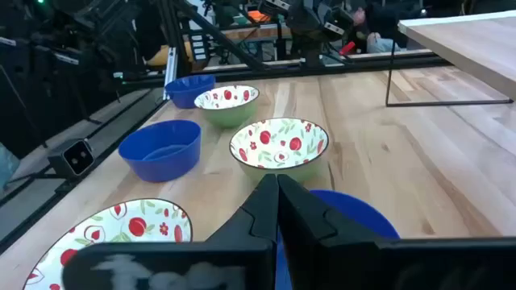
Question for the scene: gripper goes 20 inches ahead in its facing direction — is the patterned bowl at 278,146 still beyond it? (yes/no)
No.

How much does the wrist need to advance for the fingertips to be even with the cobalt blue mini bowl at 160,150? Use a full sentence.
The approach-axis offset between the TCP and the cobalt blue mini bowl at 160,150 is 12.1 inches.

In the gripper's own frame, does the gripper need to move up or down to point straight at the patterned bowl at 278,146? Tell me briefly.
Shift down.

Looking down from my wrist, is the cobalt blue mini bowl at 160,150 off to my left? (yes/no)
Yes.

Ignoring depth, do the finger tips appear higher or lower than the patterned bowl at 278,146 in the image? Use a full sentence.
In the image, the finger tips appear lower than the patterned bowl at 278,146.

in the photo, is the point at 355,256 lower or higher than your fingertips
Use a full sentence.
The point at 355,256 is lower in the photo.

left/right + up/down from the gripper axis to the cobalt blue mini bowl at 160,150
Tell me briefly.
Move 6.8 inches left and 4.1 inches down.

